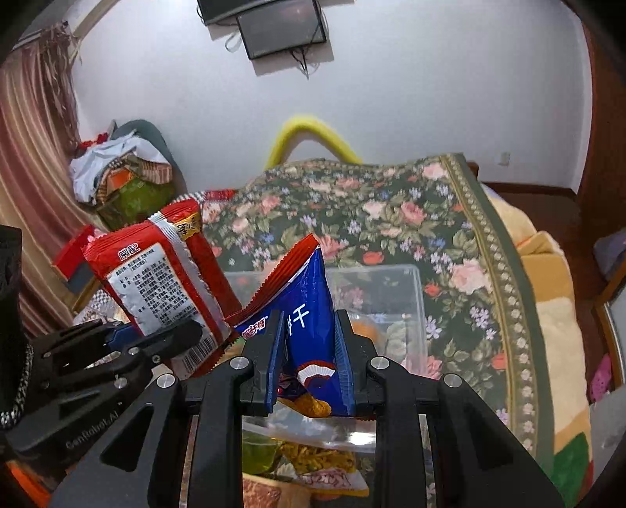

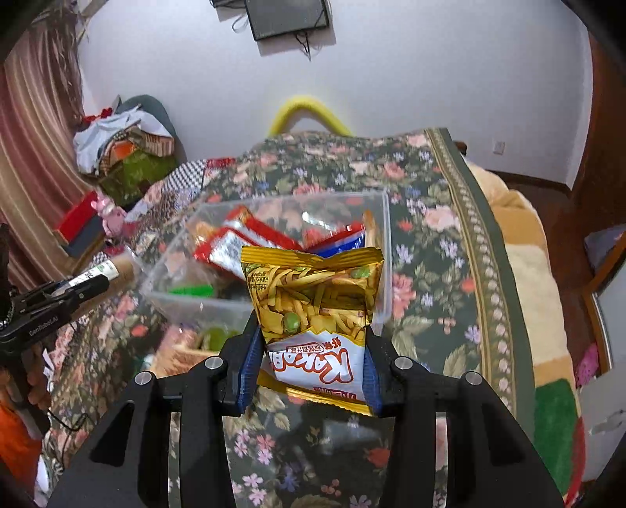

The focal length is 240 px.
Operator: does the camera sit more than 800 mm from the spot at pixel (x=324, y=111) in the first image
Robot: yes
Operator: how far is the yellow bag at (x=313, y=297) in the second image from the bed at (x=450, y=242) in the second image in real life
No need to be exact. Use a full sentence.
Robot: The distance separating the bed at (x=450, y=242) in the second image and the yellow bag at (x=313, y=297) in the second image is roughly 247 mm.
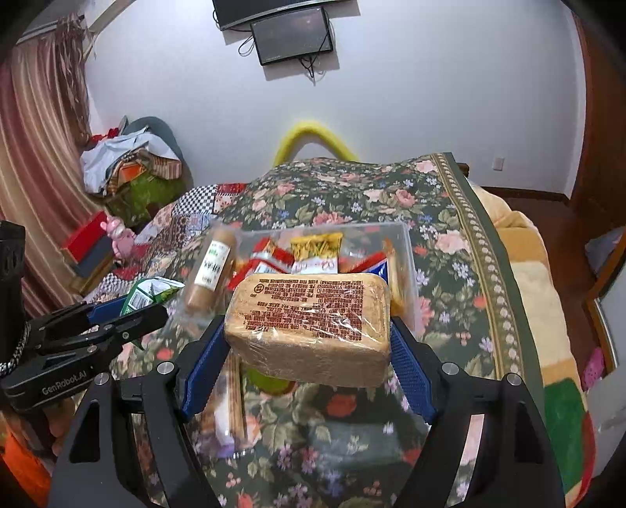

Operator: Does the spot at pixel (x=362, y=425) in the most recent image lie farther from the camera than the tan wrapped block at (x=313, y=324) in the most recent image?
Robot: yes
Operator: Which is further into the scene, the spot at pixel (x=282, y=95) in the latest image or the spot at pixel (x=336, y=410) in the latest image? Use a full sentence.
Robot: As for the spot at pixel (x=282, y=95) in the latest image and the spot at pixel (x=336, y=410) in the latest image, the farther away is the spot at pixel (x=282, y=95) in the latest image.
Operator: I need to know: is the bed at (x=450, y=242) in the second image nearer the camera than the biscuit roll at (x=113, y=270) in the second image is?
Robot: no
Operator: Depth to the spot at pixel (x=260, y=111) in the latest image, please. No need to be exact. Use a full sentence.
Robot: Along the camera's viewing axis, the spot at pixel (x=260, y=111) in the latest image is 1204 mm out.
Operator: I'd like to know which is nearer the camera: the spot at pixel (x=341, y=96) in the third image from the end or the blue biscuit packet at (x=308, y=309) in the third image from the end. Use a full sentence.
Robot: Depth-wise, of the spot at pixel (x=341, y=96) in the third image from the end and the blue biscuit packet at (x=308, y=309) in the third image from the end, the nearer is the blue biscuit packet at (x=308, y=309) in the third image from the end.
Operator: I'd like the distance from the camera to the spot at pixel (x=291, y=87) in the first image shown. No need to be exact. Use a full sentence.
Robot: The estimated depth of the spot at pixel (x=291, y=87) in the first image shown from the camera is 1018 mm.
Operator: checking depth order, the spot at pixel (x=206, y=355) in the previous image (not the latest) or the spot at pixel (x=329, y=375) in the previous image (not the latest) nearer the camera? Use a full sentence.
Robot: Of the spot at pixel (x=206, y=355) in the previous image (not the latest) and the spot at pixel (x=329, y=375) in the previous image (not the latest), the lower depth value goes to the spot at pixel (x=329, y=375) in the previous image (not the latest).
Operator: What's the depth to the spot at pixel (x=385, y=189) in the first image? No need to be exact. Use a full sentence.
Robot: Along the camera's viewing axis, the spot at pixel (x=385, y=189) in the first image is 451 mm out.
